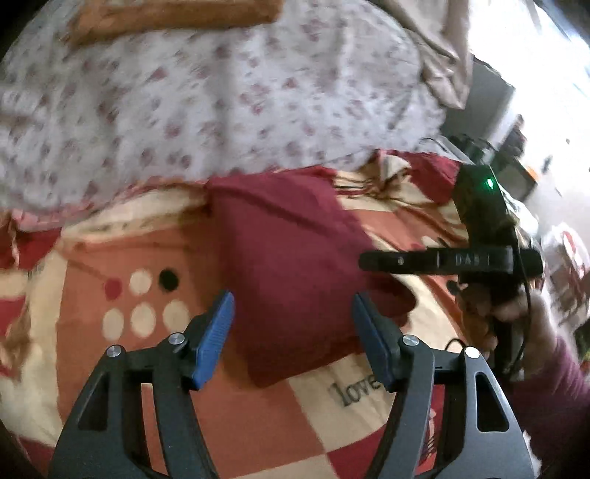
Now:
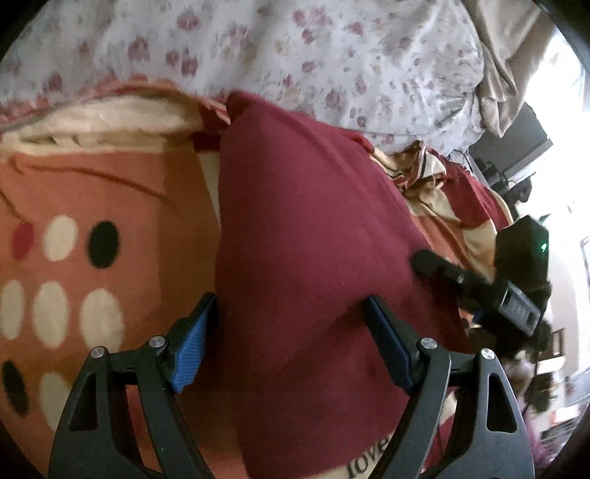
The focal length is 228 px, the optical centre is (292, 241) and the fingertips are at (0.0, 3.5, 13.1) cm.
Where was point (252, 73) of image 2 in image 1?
[227, 153]
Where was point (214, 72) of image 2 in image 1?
[202, 160]
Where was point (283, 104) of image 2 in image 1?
[256, 167]
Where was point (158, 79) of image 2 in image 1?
[168, 177]
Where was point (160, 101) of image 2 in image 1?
[174, 190]
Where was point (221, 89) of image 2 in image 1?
[211, 171]
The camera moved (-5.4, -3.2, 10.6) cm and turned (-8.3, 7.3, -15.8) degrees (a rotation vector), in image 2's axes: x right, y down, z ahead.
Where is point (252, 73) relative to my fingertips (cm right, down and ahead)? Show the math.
In image 1: (227, 153)
Lens distortion: too large to triangulate
Depth ≈ 20.6 cm
Right of the camera ≈ -4.5 cm
Down from the camera ≈ -19.2 cm
Offset = (right, down, depth) - fingertips = (-4.5, -19.2, 20.6) - (0.0, 3.5, 13.1) = (-4.5, -22.7, 7.5) cm
Would closing now pinch that exact spot? no
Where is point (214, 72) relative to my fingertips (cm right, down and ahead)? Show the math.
In image 1: (202, 160)
Lens distortion: too large to triangulate
Depth ≈ 18.8 cm
Right of the camera ≈ -8.5 cm
Down from the camera ≈ -18.6 cm
Offset = (right, down, depth) - fingertips = (-8.5, -18.6, 18.8) - (0.0, 3.5, 13.1) = (-8.5, -22.1, 5.7) cm
Would closing now pinch that exact spot? no
